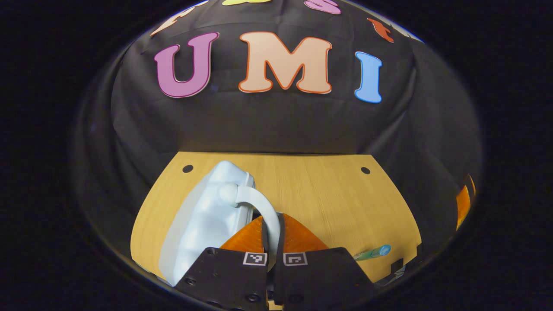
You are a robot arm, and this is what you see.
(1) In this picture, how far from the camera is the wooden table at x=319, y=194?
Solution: Looks like 16.8 inches.
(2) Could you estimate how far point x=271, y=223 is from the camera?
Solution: Its depth is about 4.5 inches.
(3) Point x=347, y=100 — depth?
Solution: I'd estimate 17.0 inches.
